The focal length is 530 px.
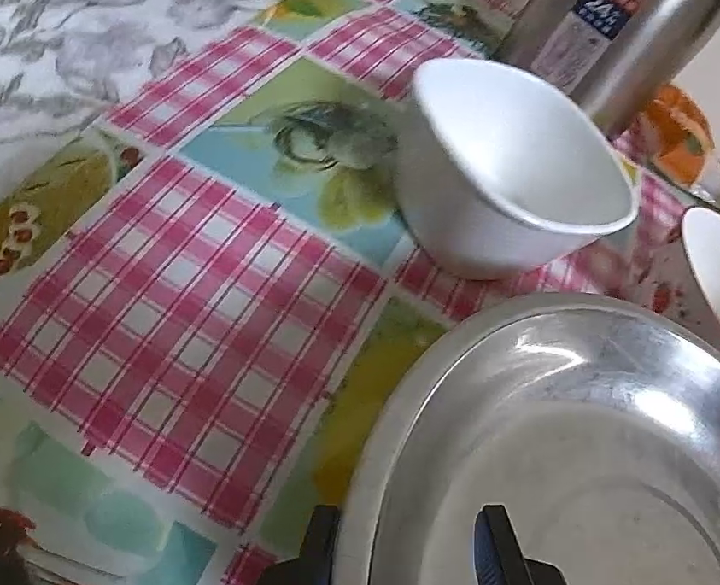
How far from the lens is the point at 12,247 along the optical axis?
0.185m

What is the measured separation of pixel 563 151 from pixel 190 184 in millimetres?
188

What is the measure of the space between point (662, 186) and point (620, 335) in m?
0.275

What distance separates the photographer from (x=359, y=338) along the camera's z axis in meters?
0.210

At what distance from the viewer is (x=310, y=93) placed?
287 mm

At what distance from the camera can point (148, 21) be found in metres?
0.289

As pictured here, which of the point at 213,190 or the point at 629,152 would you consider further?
the point at 629,152

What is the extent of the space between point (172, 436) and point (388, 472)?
0.093 m

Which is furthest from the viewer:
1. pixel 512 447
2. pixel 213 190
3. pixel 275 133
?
pixel 275 133

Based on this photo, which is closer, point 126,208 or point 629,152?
point 126,208

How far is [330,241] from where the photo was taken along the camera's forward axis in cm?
23.3

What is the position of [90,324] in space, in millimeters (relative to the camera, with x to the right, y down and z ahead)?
(-101, 8, 179)

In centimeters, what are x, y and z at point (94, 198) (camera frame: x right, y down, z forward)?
(-11.7, -4.5, 20.9)

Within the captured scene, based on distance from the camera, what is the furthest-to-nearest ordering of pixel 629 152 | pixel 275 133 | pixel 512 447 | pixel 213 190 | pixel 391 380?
pixel 629 152 → pixel 275 133 → pixel 213 190 → pixel 391 380 → pixel 512 447

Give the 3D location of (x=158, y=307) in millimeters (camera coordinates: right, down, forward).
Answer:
(-77, 3, 191)

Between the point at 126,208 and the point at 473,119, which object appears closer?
the point at 126,208

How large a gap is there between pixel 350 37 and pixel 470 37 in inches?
4.99

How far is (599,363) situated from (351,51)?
25.3 cm

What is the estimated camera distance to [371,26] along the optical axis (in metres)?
0.347

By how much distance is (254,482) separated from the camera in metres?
0.167

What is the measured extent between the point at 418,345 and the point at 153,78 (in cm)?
20.5

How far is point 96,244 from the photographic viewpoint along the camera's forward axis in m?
0.198

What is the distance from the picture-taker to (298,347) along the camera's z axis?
200 mm
